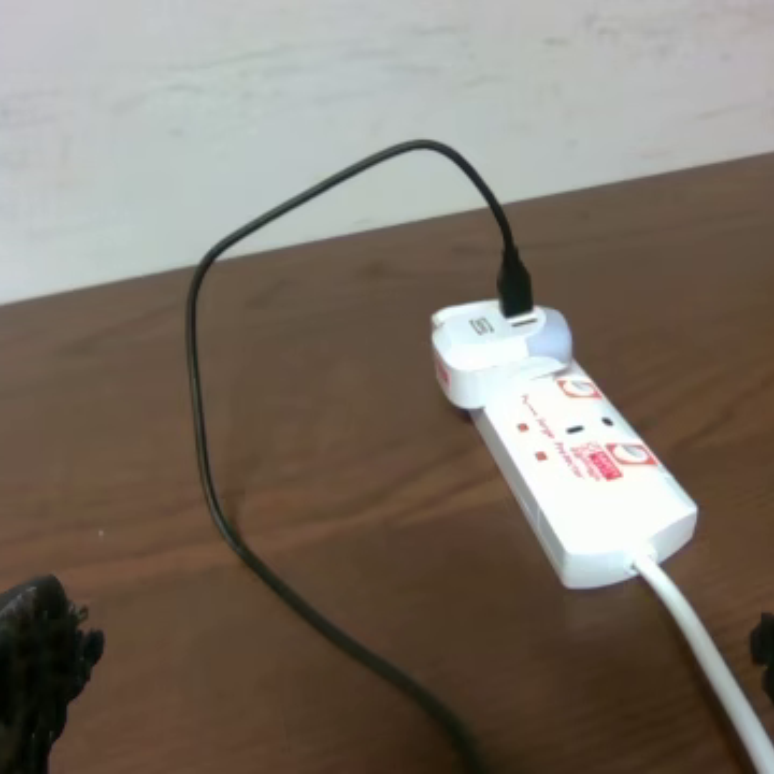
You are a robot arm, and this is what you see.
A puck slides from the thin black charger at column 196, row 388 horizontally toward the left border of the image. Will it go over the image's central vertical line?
No.
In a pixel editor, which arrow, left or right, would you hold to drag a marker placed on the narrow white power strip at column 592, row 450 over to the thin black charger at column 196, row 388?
Left.
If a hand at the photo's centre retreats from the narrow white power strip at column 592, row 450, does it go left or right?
Left.
